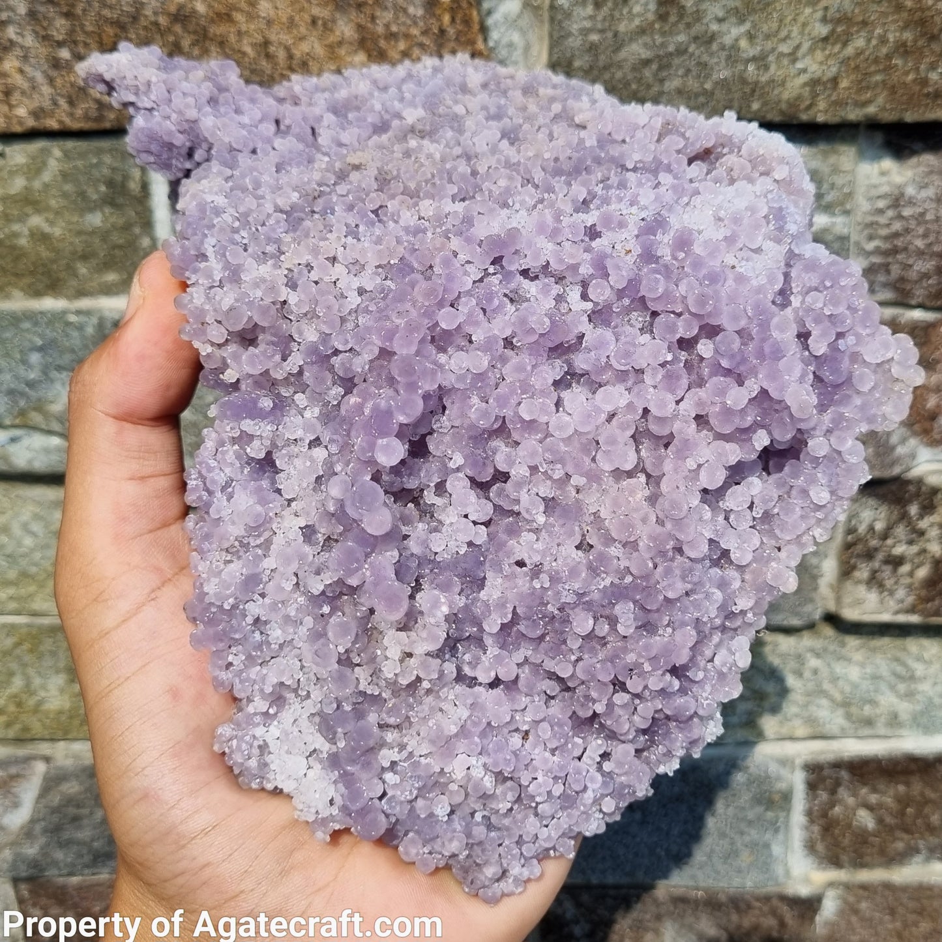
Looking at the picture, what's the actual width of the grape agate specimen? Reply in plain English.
Measured across, the grape agate specimen comes to 0.165 metres.

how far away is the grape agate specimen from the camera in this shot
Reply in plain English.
The distance between the camera and the grape agate specimen comes out to 0.209 metres.

